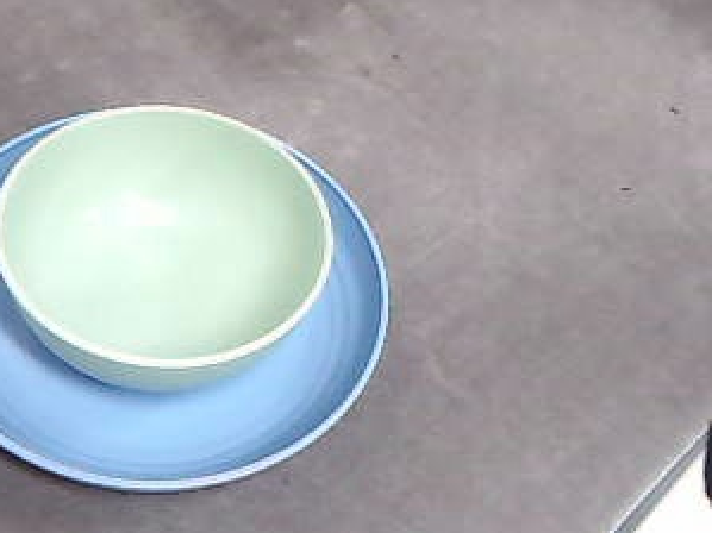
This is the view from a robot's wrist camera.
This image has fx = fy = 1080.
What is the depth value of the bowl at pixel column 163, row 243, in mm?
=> Roughly 501 mm
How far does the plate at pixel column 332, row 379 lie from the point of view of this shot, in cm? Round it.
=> Roughly 46 cm
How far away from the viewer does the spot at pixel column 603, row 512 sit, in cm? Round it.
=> Roughly 46 cm
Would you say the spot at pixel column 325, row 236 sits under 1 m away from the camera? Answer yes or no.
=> Yes
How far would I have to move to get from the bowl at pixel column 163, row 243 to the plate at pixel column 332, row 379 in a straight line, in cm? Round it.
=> Roughly 11 cm
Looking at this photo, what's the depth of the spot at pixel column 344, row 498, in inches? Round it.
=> Roughly 17 in
